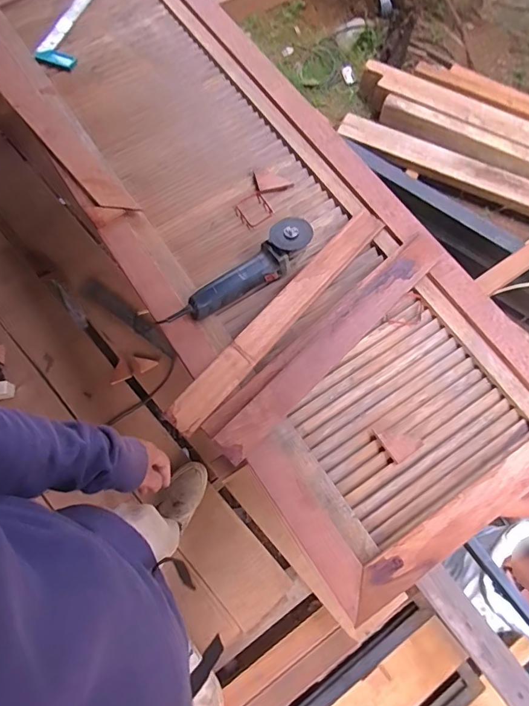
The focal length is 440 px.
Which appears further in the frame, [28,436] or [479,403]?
[479,403]

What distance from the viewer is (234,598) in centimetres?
118.1

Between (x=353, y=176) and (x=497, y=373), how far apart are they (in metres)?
0.519

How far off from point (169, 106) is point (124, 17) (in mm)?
305

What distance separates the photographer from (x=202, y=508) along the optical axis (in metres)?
1.253

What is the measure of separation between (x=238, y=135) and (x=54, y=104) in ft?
1.534

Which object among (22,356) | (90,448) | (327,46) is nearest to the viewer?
(90,448)

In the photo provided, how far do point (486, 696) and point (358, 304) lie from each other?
1367mm

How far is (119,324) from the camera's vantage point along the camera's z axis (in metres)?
1.420

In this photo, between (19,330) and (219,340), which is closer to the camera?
(219,340)

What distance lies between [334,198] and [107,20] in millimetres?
798

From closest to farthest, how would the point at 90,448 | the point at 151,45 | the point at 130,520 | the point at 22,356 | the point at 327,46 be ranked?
the point at 90,448 → the point at 130,520 → the point at 151,45 → the point at 22,356 → the point at 327,46

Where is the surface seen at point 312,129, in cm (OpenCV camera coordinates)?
(10.9, -51.0, 102.7)

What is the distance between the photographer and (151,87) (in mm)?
1119

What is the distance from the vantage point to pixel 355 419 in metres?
0.853

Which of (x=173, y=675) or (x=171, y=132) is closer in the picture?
(x=173, y=675)

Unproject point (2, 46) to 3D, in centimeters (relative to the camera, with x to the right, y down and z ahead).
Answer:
(-69.8, -81.2, 118.1)

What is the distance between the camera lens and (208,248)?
97.4cm

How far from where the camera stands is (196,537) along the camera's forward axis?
4.058ft

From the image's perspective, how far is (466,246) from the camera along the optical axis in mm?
2014

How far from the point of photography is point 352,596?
737 mm

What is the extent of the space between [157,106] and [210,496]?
1.042 metres

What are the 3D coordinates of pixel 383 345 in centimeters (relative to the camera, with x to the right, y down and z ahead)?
(24.1, -1.4, 90.2)
